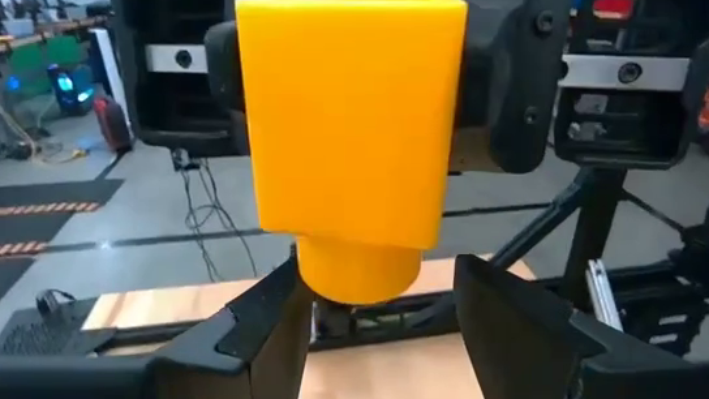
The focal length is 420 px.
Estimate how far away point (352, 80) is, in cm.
6.3
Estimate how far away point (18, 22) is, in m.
3.591
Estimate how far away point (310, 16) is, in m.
0.060
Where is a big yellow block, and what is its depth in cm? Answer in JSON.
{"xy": [351, 103], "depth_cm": 6.4}
